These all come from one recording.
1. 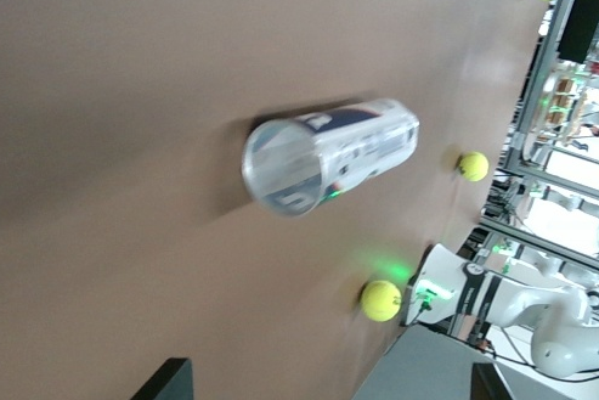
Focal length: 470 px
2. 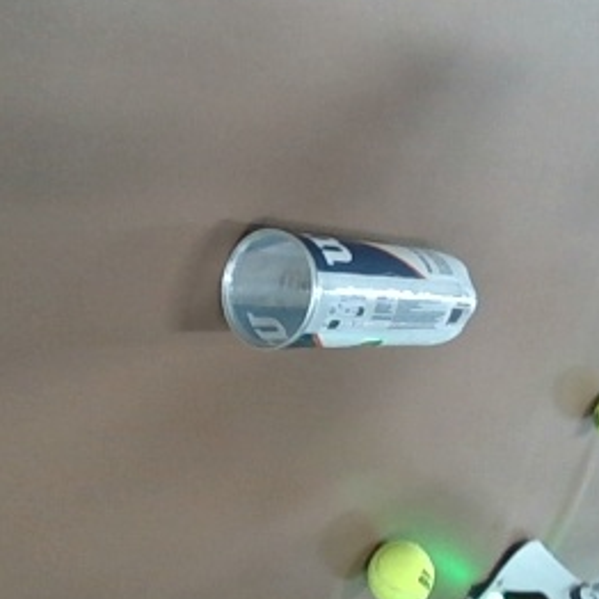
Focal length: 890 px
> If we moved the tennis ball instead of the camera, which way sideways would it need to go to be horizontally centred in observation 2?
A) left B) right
A
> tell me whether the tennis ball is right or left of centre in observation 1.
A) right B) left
A
